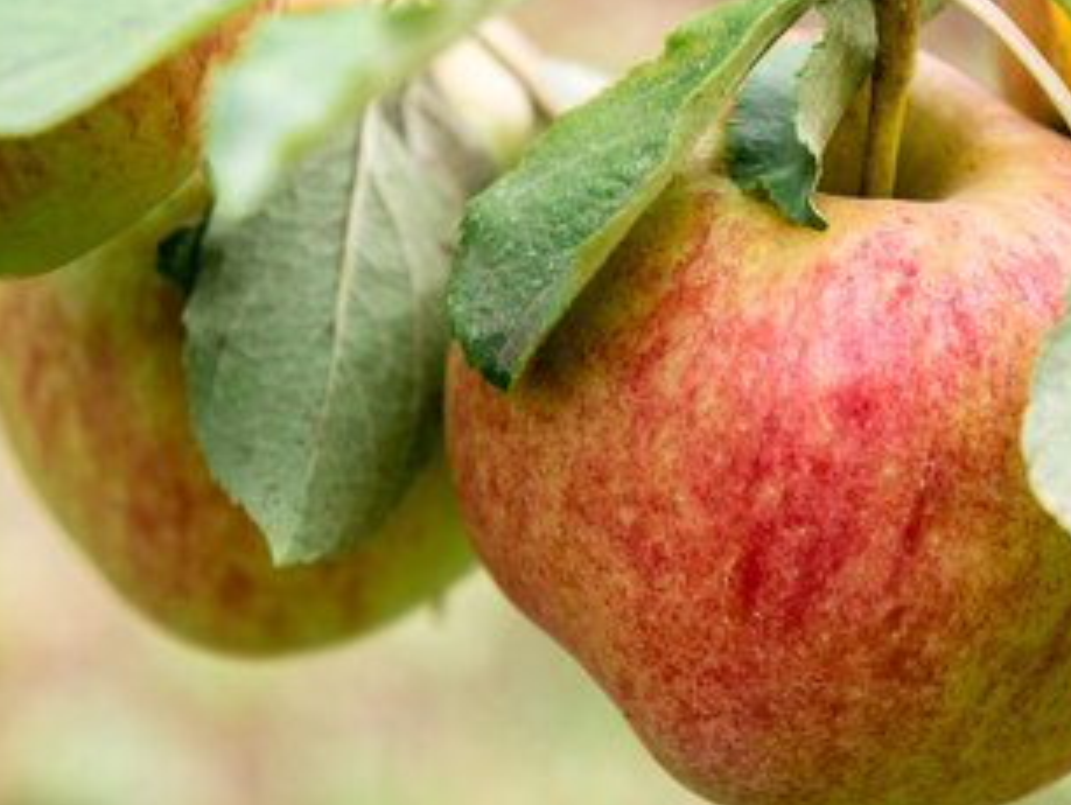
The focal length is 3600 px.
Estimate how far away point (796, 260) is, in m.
0.364
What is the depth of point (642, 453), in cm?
36.4
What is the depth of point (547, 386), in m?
0.372
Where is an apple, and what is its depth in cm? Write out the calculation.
Location: (817, 481)
Edges: (712, 796), (957, 75)
Apparent size = √((957 − 712)² + (796 − 75)²) = 761 px
True size ≈ 7.7 cm
Distance from the camera = focal length × true size ÷ apparent size = 3600 × 7.7 ÷ 761 = 36.4 cm
